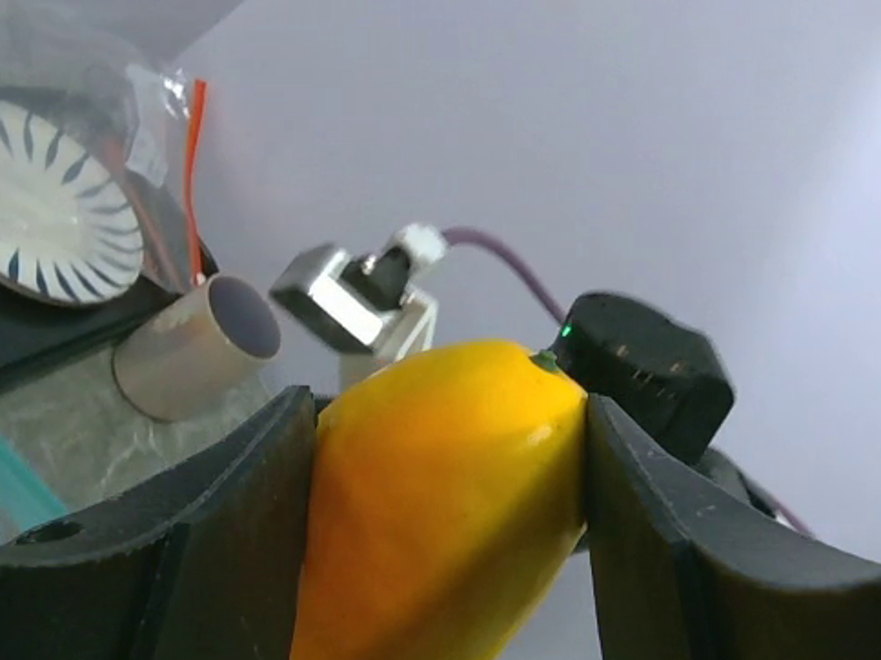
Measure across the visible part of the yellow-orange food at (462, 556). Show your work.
True span ≈ 4.7 cm
Edge pixels: (308, 538), (557, 568)
Apparent span = √((557 - 308)² + (568 - 538)²) = 251 px
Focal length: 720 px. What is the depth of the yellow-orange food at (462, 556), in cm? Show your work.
Distance from the camera = focal length × true span / apparent span = 720 × 4.7 / 251 = 13.5 cm
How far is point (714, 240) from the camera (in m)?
0.687
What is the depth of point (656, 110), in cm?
68.1
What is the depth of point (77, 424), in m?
0.543
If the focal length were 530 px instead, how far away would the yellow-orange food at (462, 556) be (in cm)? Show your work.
Distance from the camera = focal length × true span / apparent span = 530 × 4.7 / 251 = 9.9 cm
